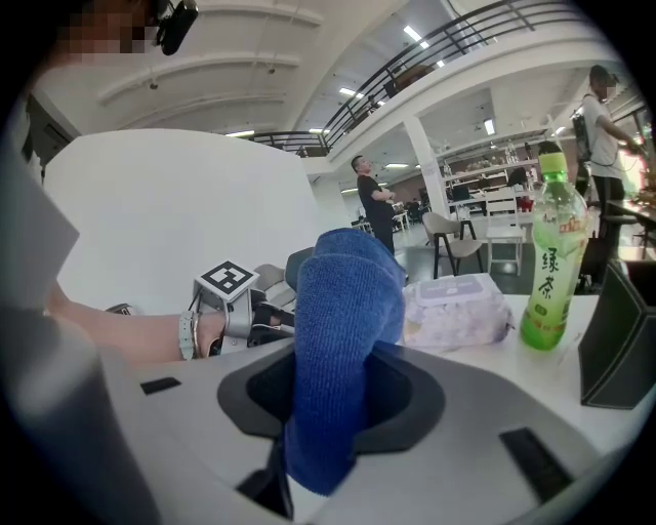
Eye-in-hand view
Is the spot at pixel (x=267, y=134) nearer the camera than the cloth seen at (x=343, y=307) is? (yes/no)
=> No.
